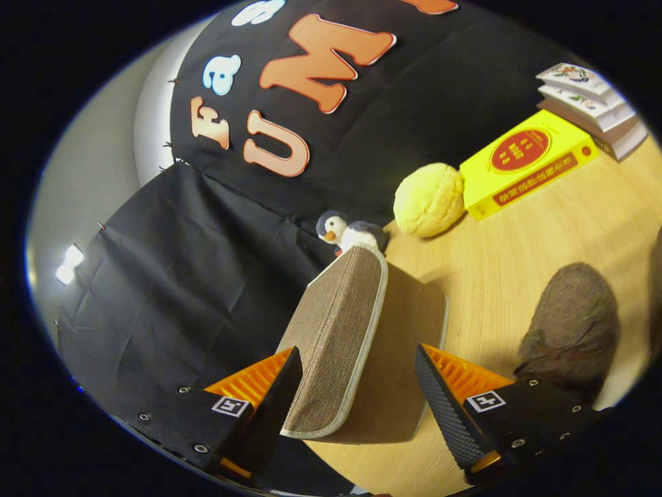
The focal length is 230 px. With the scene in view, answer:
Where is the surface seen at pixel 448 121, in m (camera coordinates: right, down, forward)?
(0.283, -0.380, 0.431)

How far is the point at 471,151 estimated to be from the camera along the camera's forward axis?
46.8 cm

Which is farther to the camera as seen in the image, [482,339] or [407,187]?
[407,187]

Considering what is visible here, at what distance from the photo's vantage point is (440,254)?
0.381m

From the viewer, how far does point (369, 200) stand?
2.674ft

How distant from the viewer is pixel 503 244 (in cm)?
24.9

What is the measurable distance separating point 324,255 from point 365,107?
0.795 m

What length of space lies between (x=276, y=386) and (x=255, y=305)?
3.029 feet

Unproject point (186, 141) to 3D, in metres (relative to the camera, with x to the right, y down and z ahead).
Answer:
(-0.819, -0.671, 0.919)

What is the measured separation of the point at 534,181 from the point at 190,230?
4.076ft

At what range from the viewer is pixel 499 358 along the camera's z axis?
0.521ft

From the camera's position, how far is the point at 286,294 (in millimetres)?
1030

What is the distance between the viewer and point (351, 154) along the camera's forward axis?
66.8cm

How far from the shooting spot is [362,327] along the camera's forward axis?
0.641 ft

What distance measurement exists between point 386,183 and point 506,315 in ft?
2.051

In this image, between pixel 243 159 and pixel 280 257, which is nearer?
pixel 243 159

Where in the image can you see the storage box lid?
(341, 338)

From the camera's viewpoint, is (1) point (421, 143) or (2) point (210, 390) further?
(1) point (421, 143)
